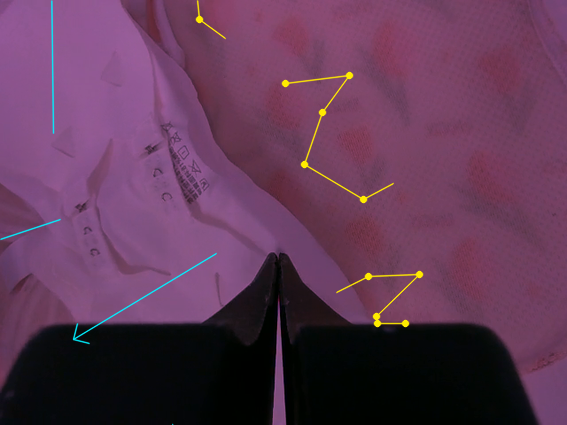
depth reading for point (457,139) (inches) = 6.8
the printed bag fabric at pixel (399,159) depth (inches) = 7.1
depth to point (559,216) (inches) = 6.5
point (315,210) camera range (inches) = 7.5
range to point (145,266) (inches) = 6.7
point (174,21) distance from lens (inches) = 8.0
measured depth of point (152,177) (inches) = 6.5
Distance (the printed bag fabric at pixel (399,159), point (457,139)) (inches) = 1.2
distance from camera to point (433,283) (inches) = 7.0
